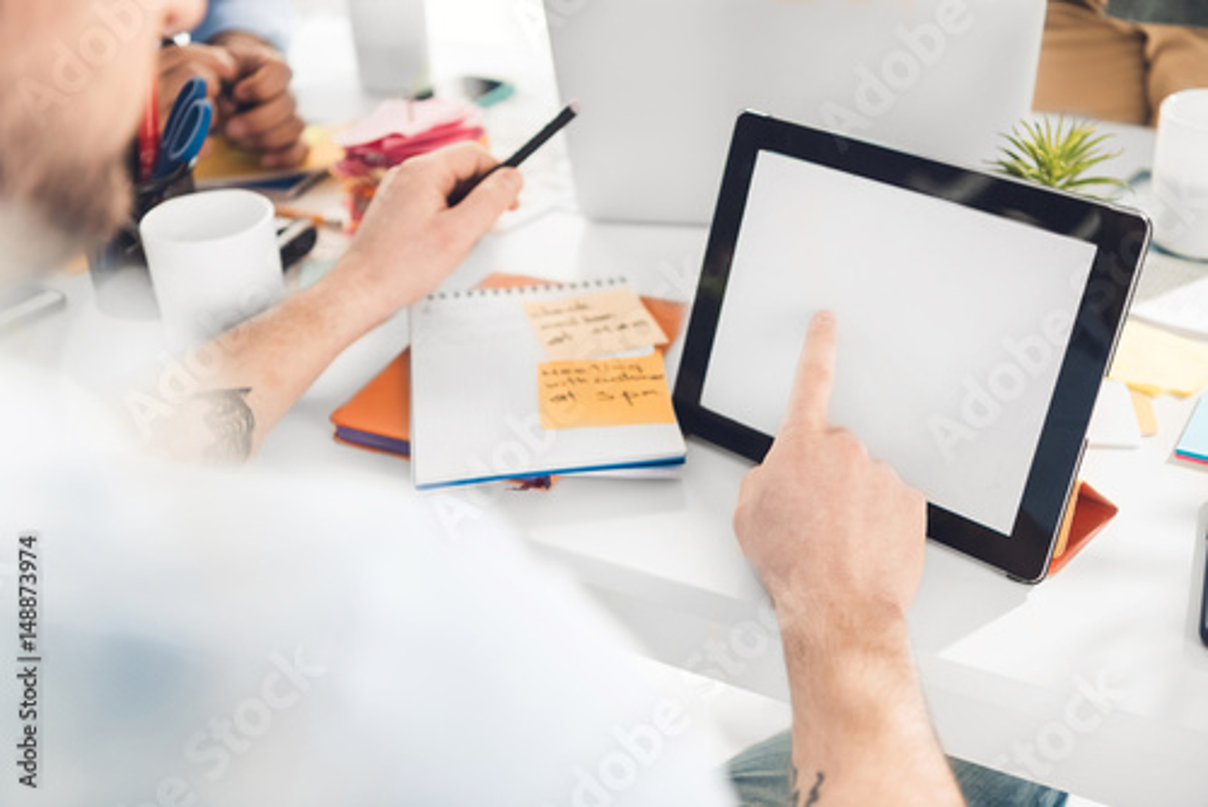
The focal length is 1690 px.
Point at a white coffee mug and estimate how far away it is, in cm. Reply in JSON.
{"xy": [211, 262], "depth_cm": 101.1}
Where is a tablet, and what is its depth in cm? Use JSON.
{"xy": [916, 322], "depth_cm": 90.7}
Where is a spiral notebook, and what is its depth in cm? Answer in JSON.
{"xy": [506, 395], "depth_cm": 99.5}
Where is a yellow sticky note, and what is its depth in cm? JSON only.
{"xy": [593, 324], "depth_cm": 104.9}
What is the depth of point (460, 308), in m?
1.074
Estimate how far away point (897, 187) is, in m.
0.900
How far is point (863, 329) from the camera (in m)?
0.923
